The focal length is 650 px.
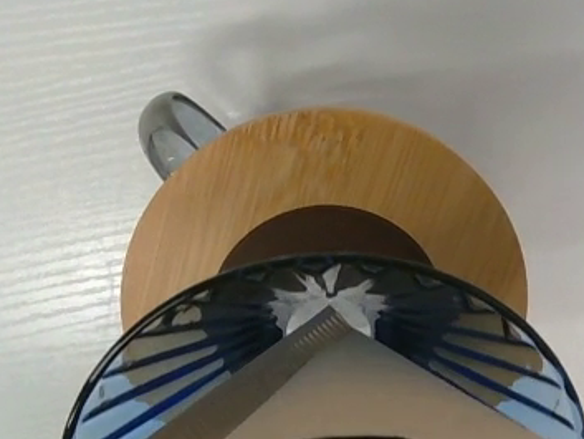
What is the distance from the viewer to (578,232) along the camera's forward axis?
0.280 meters

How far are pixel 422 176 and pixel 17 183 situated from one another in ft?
0.617

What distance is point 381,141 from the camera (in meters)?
0.173

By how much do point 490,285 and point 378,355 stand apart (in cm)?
6.1

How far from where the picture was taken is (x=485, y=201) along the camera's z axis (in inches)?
6.92

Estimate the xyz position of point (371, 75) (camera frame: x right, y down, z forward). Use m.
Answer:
(0.033, -0.058, 0.269)

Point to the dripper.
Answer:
(492, 355)

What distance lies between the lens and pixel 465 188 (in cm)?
17.5

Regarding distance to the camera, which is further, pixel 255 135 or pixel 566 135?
pixel 566 135

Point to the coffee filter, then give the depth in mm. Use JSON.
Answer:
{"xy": [384, 405], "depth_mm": 101}

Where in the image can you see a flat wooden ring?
(326, 179)

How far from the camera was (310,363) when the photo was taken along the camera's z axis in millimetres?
124

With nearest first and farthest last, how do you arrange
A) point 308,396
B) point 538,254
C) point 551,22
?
1. point 308,396
2. point 551,22
3. point 538,254

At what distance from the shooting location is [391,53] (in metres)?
0.267

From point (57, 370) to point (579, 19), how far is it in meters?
0.277

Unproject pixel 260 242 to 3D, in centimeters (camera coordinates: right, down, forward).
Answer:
(-0.8, 0.6, 17.5)

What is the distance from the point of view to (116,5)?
0.883ft

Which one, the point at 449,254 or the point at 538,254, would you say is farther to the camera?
the point at 538,254

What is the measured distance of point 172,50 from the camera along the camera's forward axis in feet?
0.892

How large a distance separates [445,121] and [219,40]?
0.097 metres
